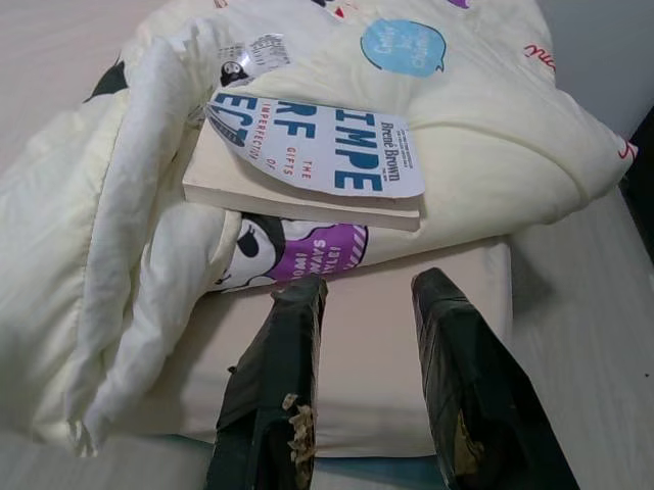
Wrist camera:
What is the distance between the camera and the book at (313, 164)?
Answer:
368 mm, roughly.
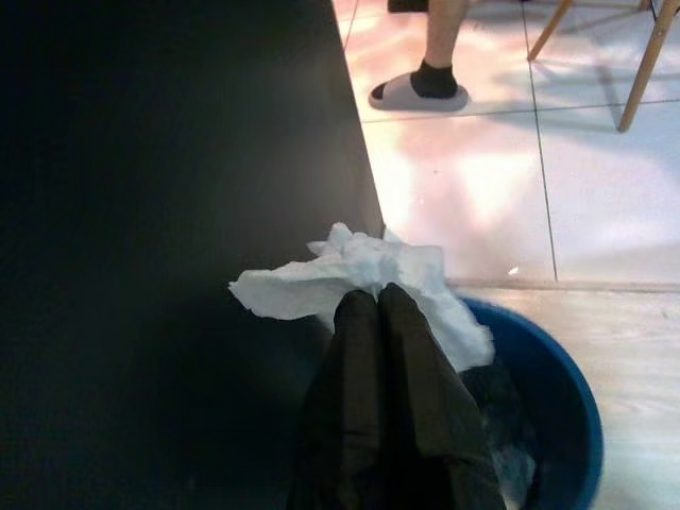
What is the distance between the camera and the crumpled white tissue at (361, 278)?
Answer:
108 mm, roughly.
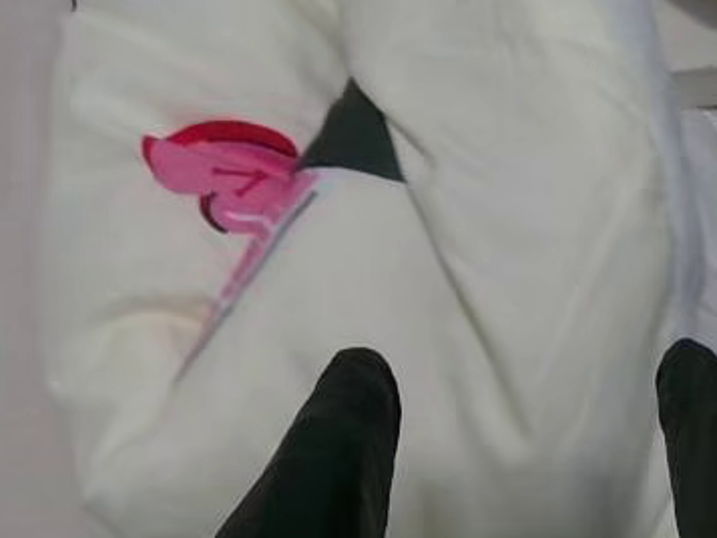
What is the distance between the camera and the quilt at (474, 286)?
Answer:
228 mm, roughly.
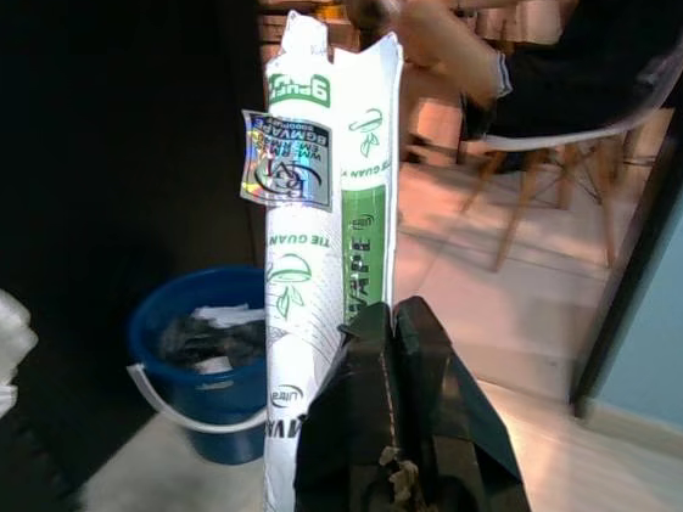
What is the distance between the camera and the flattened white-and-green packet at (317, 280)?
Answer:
117 mm, roughly.
